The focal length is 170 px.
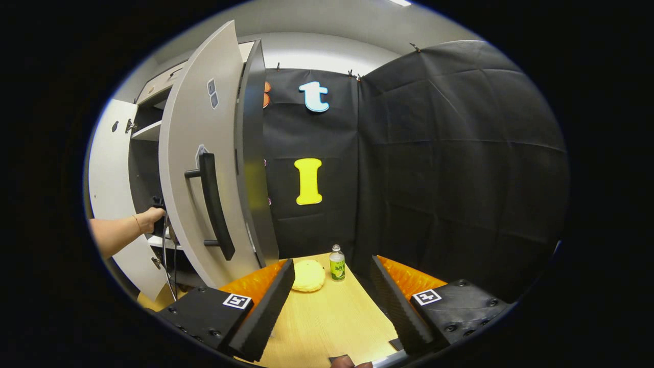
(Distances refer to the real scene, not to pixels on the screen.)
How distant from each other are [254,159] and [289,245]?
793mm

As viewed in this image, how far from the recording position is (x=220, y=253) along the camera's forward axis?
0.190 m

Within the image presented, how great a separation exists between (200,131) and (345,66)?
1395 mm

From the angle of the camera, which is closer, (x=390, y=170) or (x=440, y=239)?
(x=440, y=239)

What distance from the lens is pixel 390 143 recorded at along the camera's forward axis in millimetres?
838

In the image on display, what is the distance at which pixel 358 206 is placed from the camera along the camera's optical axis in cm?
116.5

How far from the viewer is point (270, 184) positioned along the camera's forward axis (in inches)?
36.96

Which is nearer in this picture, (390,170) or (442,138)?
(442,138)

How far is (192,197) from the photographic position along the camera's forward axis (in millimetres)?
145

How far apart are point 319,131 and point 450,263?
1.119 metres

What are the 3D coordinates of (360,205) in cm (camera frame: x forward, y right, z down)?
(114.6, 23.4, 14.4)

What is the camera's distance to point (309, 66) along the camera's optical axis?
0.916m

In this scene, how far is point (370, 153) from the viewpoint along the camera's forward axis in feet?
3.335

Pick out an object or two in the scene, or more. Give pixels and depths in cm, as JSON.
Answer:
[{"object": "black bar handle", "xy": [214, 204], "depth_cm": 15.0}, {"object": "small bottle", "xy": [336, 263], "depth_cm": 64.1}, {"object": "yellow round cushion", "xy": [308, 276], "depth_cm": 60.3}]

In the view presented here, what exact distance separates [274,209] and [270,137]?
503mm

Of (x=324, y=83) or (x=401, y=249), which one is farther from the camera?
(x=324, y=83)

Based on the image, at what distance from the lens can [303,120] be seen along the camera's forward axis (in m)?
0.953

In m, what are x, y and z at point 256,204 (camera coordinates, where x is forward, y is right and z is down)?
(0.438, -0.207, 0.053)
